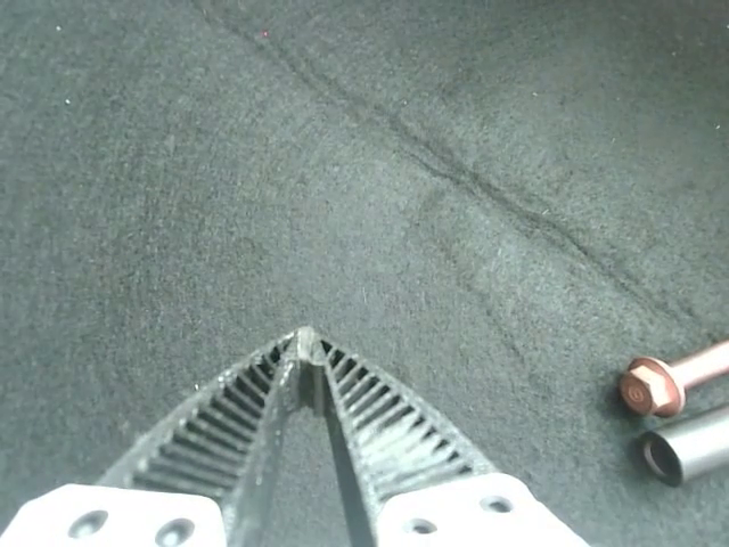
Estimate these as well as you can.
Estimate the camera's range to the surface at (362, 144). Report lengths in cm. Roughly is fine.
20
Find which of the surface at (273, 350) and the surface at (450, 137) lies farther from the camera.
surface at (450, 137)
farther from camera: the surface at (596, 451) or the surface at (443, 152)?
surface at (443, 152)
camera to the surface at (62, 422) distance pls
Report lengths in cm. Roughly is fine.
15
Distance of the surface at (149, 374) from the lens? Report lengths in cm. Roughly is fine.
16
How far do you reckon the surface at (443, 152) is from the surface at (362, 144)? Report lengths in cm. Roughly is fine.
3
how far away is the surface at (149, 374) from the surface at (596, 451)
Report lengths in cm. Roughly is fine.
14
